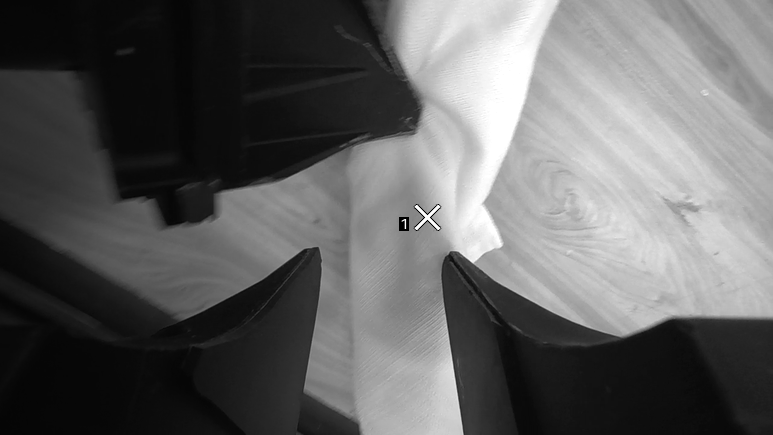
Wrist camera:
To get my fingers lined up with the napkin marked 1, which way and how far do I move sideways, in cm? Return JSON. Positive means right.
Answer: {"right_cm": 2}
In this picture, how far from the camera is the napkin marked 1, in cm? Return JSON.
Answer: {"answer_cm": 16}
